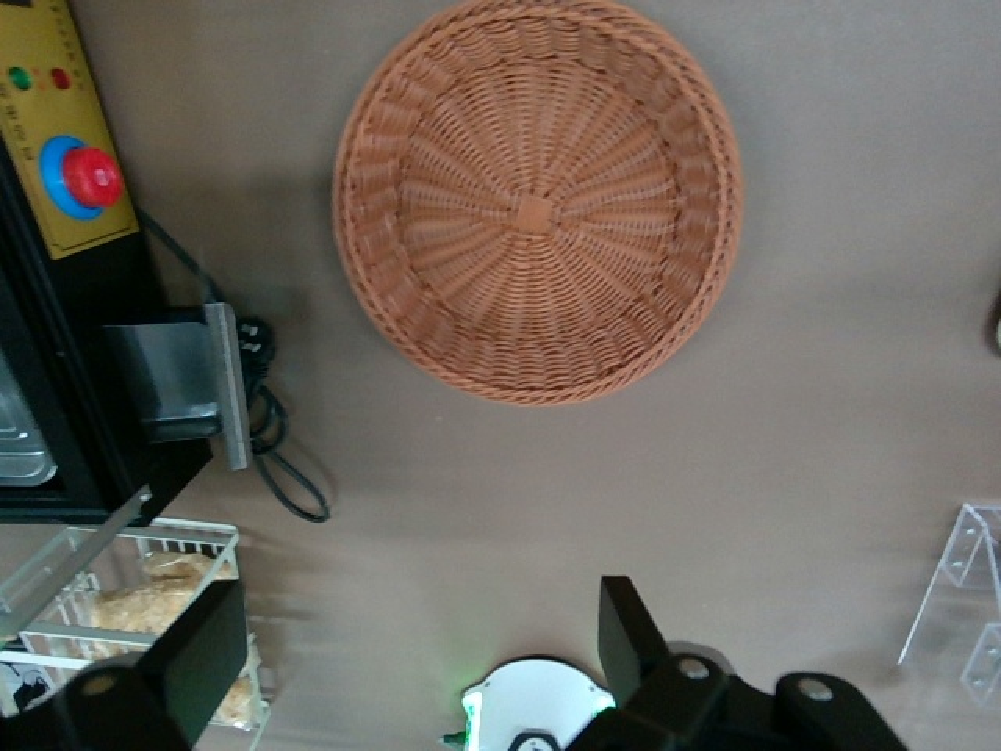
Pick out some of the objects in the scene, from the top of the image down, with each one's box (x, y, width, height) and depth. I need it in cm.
round wicker basket: [333, 0, 410, 405], 46.8 cm
clear acrylic stand: [898, 504, 103, 203], 63.5 cm
packaged bread: [142, 551, 94, 31], 65.5 cm
packaged bread: [91, 579, 108, 55], 63.5 cm
white robot device: [461, 657, 154, 94], 71.7 cm
packaged bread: [213, 676, 45, 53], 71.7 cm

